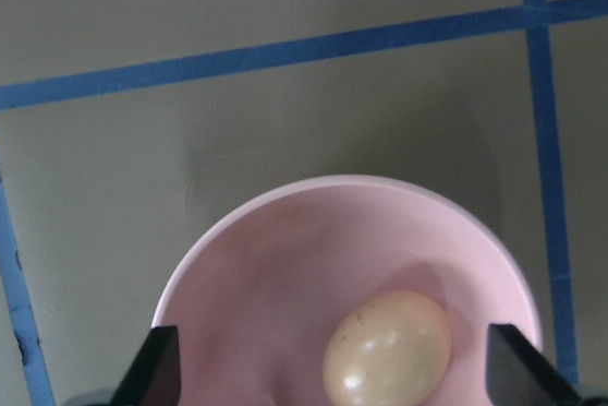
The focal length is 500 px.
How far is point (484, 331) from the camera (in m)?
0.194
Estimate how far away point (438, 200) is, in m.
0.166
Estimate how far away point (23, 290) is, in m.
0.220
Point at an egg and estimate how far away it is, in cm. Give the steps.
Pixel: (388, 350)
Edge pixels: (325, 353), (450, 353)
Size in pixels = 450 - 325 = 125 px
Physical size ~ 4.9 cm
Depth = focal length * physical size / size in pixels = 500 * 4.9 / 125 = 19.6 cm
